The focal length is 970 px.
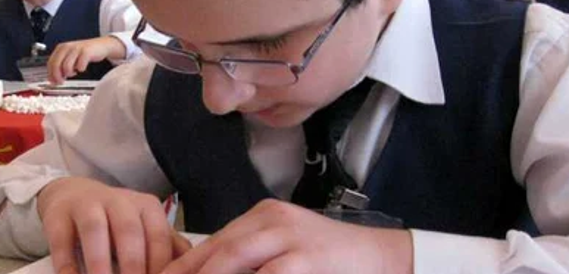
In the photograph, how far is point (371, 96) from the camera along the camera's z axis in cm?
76

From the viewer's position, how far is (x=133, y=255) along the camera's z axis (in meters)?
0.64

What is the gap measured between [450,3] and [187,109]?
0.23m

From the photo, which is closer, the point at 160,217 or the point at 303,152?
the point at 160,217

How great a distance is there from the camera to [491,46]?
75 centimetres

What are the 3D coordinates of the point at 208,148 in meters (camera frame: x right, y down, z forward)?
(-0.07, 0.01, 0.83)

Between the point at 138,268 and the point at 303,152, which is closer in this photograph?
the point at 138,268

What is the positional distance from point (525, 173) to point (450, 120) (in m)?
0.07

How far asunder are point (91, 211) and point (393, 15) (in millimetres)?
265

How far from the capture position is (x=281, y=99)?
0.68 metres

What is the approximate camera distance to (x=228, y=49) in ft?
2.04

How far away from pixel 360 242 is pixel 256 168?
0.24 meters

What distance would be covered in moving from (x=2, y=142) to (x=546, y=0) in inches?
44.2

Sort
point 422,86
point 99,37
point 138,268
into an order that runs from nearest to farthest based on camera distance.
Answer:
1. point 138,268
2. point 422,86
3. point 99,37

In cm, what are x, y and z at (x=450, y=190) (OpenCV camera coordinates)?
(13, 4, 78)

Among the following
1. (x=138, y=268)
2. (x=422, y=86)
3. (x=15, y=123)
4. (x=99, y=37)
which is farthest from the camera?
(x=99, y=37)

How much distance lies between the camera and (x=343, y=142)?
776mm

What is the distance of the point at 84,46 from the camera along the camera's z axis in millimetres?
1806

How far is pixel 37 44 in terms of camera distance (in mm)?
2152

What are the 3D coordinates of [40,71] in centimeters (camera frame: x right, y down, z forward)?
(-52, -14, 202)

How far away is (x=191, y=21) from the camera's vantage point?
60cm

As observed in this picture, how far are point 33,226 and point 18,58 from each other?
4.97 ft
